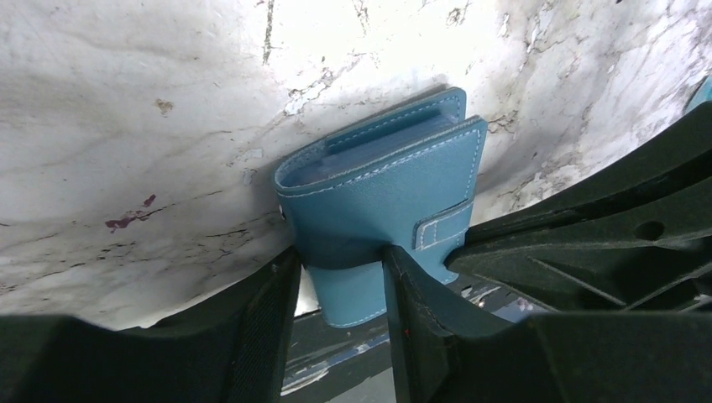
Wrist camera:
The camera sees point [681, 35] at a depth of 9.9 inches.
The camera sees point [111, 149] at a depth of 3.4 inches.
The distance between the camera and point [113, 381] comes out to 1.5 inches.
Between point [53, 60] and point [597, 306], the greater distance from the camera belongs to point [597, 306].
Point [325, 132] appears at a camera distance of 4.7 inches.
The distance between the lens and point [109, 308] is 4.4 inches.
The straight-line distance between point [681, 35] and point [597, 306] is 8.4 inches.
